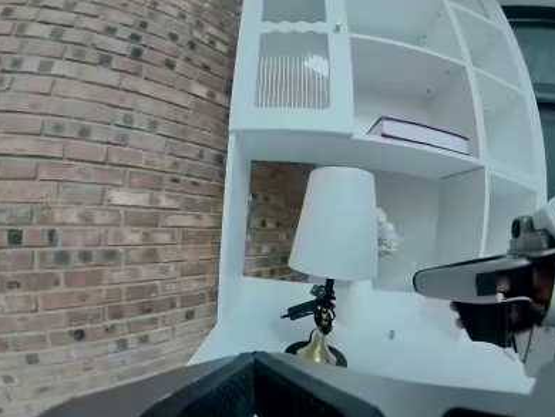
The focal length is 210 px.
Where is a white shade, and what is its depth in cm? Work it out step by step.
Location: (335, 245)
Opposite edges: (299, 223), (376, 223)
Size in the image = 376 - 299 = 77 px
True size ~ 12.2 cm
Distance from the camera = focal length * true size / size in the image = 210 * 12.2 / 77 = 33.3 cm
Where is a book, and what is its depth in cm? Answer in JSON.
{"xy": [392, 128], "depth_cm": 42.0}
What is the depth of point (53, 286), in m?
0.46
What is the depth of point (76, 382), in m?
0.50
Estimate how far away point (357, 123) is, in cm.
64.4
